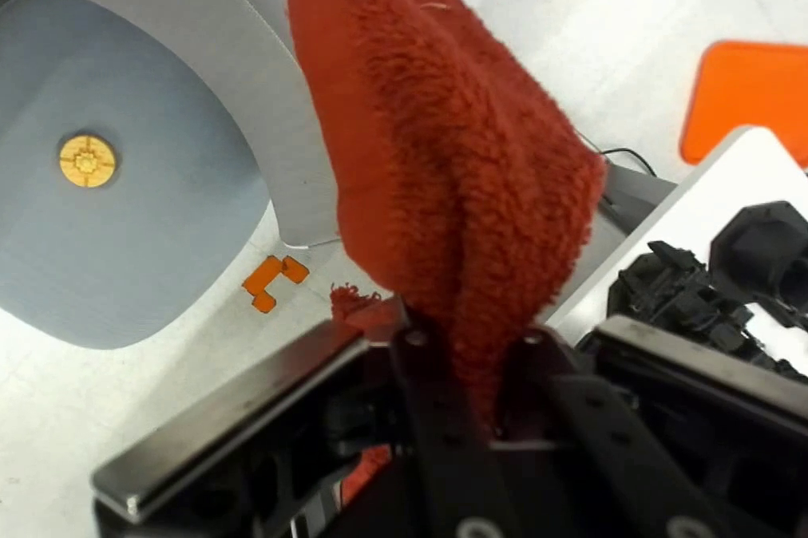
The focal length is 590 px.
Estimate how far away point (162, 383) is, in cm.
144.1
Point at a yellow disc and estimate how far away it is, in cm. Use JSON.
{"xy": [85, 152], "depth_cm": 79.6}
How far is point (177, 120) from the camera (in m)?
0.826
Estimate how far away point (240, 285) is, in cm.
139.4
